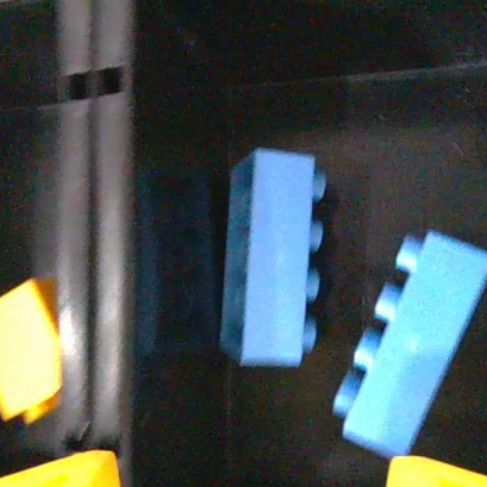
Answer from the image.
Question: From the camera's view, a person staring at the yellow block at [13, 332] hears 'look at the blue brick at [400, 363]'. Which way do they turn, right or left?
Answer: right

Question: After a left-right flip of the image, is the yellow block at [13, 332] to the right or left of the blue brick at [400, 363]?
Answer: right

